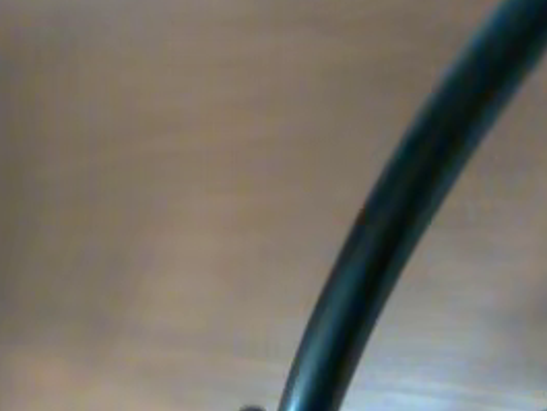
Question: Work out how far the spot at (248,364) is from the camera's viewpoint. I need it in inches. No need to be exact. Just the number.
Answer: 13

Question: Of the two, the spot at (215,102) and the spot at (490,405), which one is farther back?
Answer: spot at (215,102)

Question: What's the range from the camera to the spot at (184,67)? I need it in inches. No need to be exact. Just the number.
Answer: 15

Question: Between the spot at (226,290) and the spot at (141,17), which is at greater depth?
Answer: spot at (141,17)

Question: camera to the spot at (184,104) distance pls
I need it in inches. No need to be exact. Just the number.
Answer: 15

